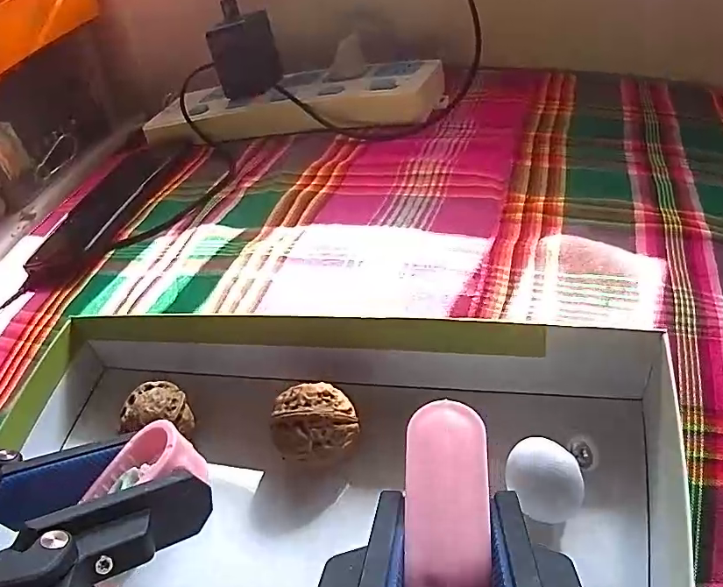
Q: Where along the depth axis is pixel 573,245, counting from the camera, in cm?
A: 23 centimetres
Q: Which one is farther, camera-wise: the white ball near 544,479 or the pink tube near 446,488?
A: the white ball
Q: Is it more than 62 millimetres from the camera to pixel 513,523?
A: yes
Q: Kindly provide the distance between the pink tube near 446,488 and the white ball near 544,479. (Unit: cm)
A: 4 centimetres
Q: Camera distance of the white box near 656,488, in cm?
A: 13 centimetres
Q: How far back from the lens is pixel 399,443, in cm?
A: 18 centimetres
